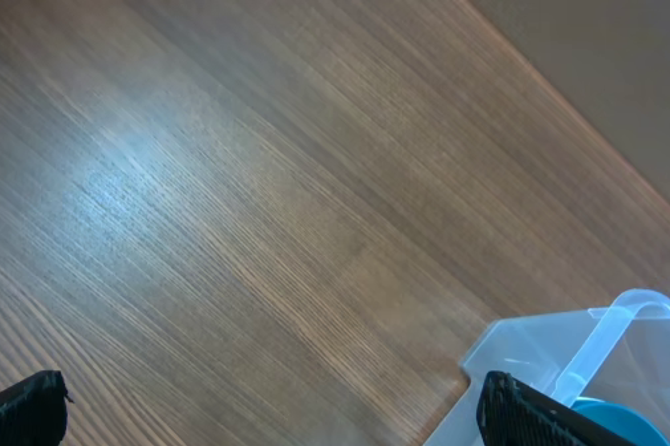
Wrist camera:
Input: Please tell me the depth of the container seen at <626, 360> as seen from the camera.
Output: roughly 32.3 cm
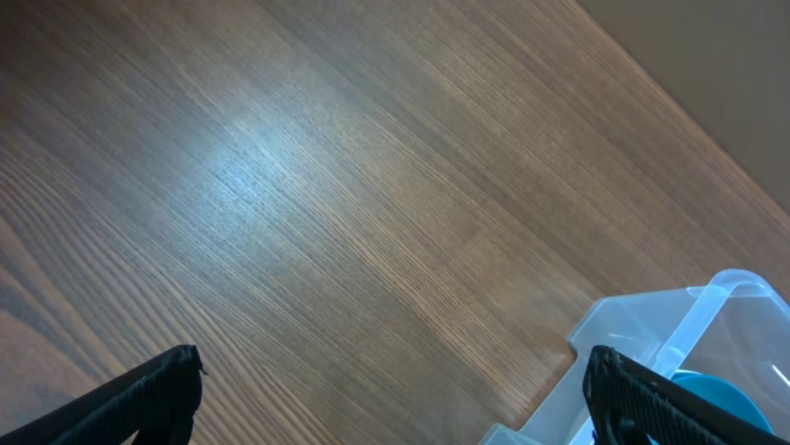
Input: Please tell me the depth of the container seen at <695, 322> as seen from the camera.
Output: roughly 25.9 cm
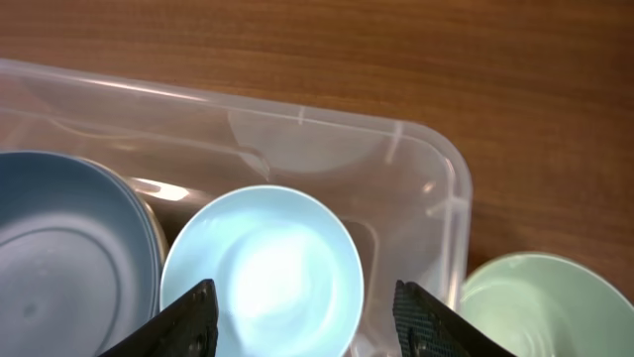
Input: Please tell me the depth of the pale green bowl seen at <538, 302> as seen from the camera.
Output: roughly 23.2 cm
